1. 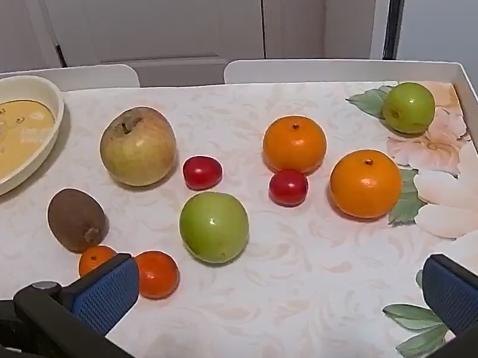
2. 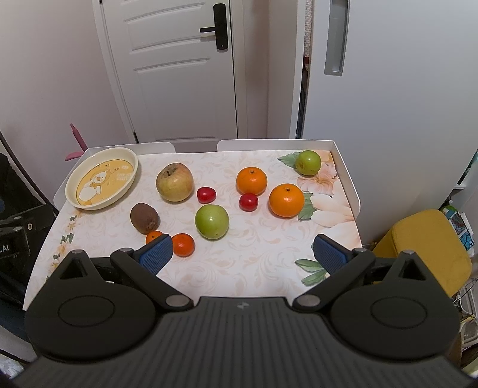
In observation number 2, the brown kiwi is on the left.
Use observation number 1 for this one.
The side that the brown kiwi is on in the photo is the left.
